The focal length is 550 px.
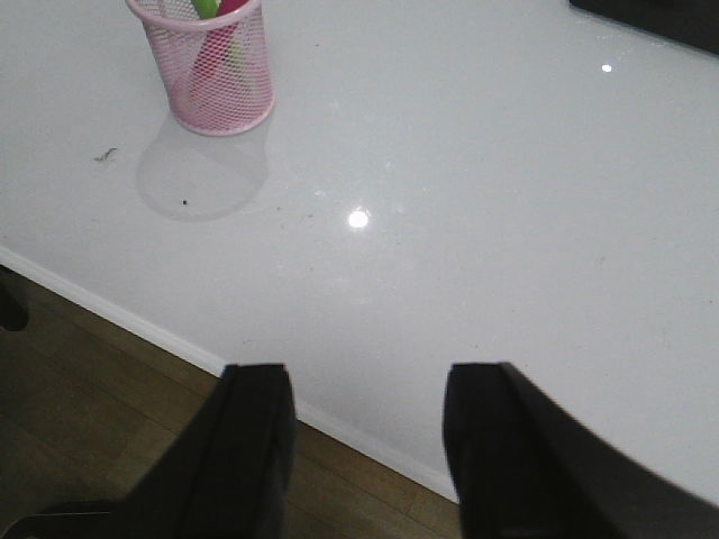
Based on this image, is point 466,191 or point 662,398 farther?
point 466,191

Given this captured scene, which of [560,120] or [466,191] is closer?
[466,191]

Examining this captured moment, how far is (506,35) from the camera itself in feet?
1.618

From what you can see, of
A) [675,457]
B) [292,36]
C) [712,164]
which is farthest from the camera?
[292,36]

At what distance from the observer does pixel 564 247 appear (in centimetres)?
38.2

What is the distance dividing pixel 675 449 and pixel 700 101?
293mm

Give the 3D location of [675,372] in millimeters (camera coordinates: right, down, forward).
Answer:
(194, 70, 339)

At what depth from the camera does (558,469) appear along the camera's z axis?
0.075 meters

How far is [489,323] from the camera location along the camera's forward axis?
0.352 meters

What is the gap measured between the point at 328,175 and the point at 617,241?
20.9cm

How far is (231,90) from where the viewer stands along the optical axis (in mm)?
391

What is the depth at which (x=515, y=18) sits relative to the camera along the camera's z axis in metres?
0.505

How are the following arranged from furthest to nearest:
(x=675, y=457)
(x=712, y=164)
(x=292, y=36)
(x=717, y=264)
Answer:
(x=292, y=36), (x=712, y=164), (x=717, y=264), (x=675, y=457)

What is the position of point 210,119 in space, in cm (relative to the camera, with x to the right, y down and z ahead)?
(-10.7, -10.1, 41.0)

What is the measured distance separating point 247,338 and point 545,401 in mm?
272

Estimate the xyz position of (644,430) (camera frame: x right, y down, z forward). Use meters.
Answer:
(0.165, 0.100, 0.320)

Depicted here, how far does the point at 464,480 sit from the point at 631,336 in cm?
30.0

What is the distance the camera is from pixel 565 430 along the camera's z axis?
8.2cm

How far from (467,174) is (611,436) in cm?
19.9

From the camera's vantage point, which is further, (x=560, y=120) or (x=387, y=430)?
(x=560, y=120)

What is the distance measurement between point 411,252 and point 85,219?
0.225 meters

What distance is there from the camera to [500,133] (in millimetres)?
434

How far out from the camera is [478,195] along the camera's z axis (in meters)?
0.403
